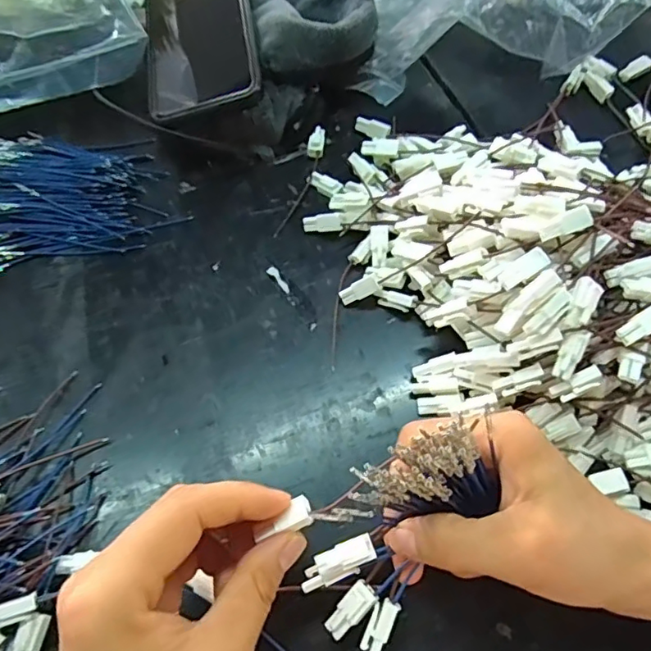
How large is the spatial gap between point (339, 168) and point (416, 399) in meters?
0.173

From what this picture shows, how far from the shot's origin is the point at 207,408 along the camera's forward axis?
0.310m

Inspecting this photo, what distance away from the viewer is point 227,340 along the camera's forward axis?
33.0cm

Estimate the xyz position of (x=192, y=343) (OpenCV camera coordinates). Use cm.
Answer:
(-7.8, 1.1, 32.9)

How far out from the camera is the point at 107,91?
0.391 metres

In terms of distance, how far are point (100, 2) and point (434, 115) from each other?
250mm

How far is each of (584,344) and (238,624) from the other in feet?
0.623

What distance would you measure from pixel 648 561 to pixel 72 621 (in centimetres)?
20.7

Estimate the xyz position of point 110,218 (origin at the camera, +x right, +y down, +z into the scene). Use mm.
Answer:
(-141, -70, 367)

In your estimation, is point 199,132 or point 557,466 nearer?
point 557,466

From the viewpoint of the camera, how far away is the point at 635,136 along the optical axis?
15.20 inches

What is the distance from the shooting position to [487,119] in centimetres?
40.1

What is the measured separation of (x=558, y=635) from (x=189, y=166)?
1.145 feet

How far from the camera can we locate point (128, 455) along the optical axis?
299mm

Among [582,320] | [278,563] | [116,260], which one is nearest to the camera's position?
[278,563]

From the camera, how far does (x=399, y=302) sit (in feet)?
1.062

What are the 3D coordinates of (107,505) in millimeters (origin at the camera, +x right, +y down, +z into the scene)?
(-112, 93, 288)

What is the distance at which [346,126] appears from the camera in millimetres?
404

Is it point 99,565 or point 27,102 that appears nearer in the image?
point 99,565

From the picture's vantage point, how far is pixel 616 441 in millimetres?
275

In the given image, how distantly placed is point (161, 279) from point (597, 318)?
25.0 centimetres

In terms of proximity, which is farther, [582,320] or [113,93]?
[113,93]

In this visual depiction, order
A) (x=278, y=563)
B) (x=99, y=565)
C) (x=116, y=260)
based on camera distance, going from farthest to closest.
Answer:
(x=116, y=260)
(x=278, y=563)
(x=99, y=565)
